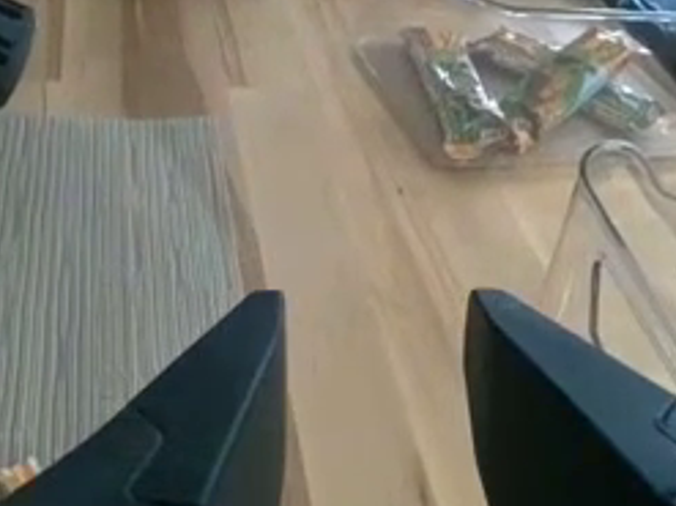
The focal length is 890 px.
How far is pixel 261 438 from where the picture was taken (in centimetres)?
8.4

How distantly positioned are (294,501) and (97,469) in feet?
0.811

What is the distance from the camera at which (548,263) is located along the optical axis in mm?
431

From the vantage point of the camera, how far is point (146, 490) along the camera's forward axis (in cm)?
6.3

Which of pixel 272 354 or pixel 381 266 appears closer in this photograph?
pixel 272 354

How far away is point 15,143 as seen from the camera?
1.333 ft

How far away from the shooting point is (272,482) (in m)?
0.092

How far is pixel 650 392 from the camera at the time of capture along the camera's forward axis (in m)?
0.079

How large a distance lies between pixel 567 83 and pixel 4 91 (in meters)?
0.327

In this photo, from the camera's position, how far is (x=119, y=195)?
395 millimetres

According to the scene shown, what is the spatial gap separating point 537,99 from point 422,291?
0.607 ft

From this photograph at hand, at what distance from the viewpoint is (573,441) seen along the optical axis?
73mm

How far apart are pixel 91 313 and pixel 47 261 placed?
1.29 inches

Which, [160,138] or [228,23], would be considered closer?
[160,138]

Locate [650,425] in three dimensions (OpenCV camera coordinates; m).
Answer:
(0.024, 0.013, 0.072)

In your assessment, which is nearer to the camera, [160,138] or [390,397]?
[390,397]

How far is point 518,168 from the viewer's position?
48.7cm

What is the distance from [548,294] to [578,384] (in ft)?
1.125

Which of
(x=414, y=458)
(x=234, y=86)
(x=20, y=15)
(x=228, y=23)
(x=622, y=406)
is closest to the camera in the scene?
(x=622, y=406)

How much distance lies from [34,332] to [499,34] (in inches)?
13.92

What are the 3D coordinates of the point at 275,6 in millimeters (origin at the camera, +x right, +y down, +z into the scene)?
(-41, -160, 567)

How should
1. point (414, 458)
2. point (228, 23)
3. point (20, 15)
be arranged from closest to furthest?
point (414, 458), point (20, 15), point (228, 23)

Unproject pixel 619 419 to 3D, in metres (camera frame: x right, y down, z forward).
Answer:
(0.022, 0.013, 0.073)
